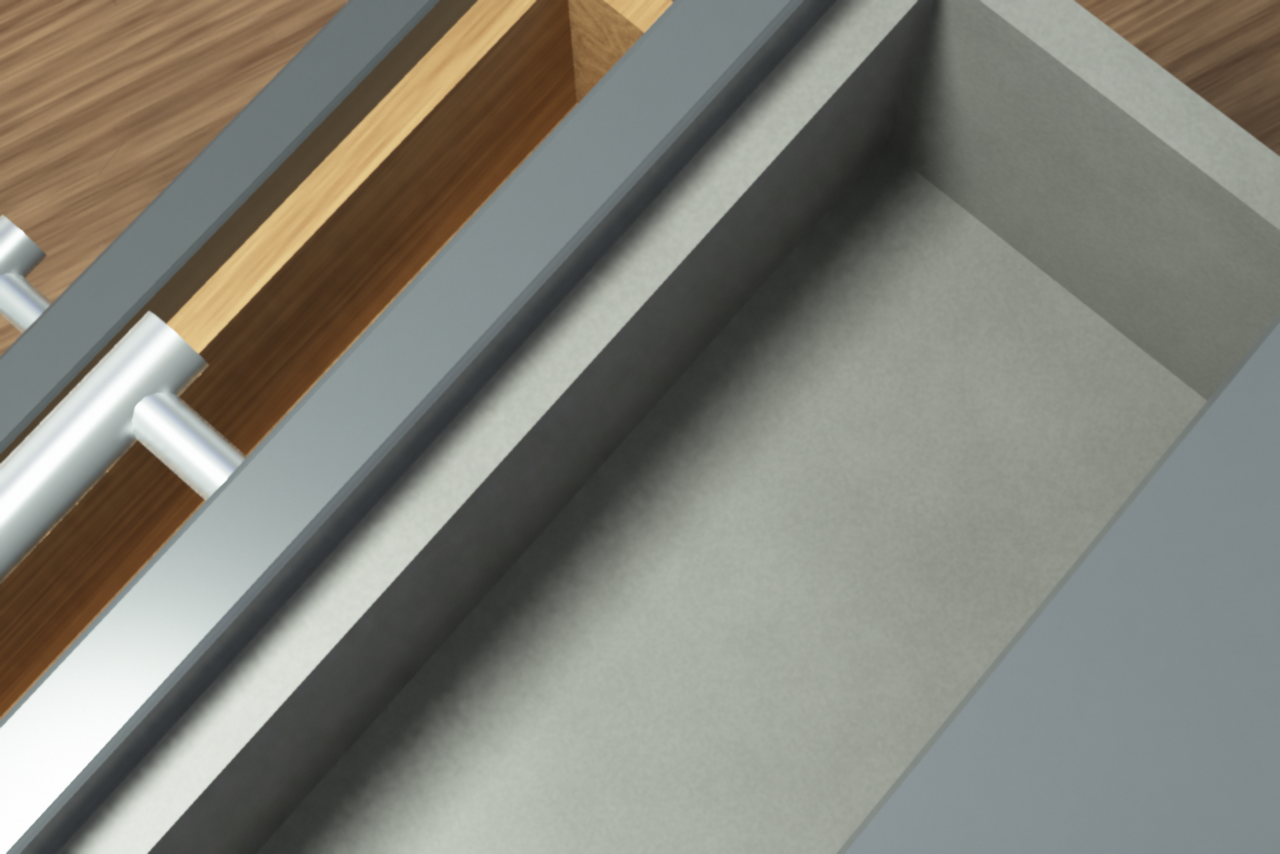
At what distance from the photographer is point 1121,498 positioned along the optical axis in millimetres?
288

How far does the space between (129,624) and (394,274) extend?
178 mm

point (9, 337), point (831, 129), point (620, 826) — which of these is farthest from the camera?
point (9, 337)

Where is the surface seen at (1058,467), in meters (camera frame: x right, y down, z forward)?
(0.065, 0.006, 0.290)

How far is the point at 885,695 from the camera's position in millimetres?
281

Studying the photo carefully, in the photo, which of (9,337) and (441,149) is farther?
(9,337)

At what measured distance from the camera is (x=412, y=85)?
1.101ft

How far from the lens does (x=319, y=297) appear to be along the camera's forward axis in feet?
1.159

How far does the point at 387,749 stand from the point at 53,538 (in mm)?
86

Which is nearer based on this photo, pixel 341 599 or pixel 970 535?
pixel 341 599

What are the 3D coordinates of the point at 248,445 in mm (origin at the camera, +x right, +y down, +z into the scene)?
(-79, 4, 378)

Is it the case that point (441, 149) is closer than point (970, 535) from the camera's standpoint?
No

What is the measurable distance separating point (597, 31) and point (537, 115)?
34 mm

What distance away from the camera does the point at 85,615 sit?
36.8cm

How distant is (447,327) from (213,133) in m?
0.310

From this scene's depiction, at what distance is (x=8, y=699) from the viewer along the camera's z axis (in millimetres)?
365

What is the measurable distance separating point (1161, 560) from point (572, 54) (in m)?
0.210

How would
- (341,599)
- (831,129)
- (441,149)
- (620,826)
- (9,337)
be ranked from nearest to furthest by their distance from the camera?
(341,599) < (831,129) < (620,826) < (441,149) < (9,337)

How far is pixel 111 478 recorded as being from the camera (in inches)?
13.01

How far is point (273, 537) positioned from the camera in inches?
8.36

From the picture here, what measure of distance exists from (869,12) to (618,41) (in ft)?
0.379

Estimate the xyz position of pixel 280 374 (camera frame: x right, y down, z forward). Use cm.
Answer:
(-7.0, -1.0, 36.5)

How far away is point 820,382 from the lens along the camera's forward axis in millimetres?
293
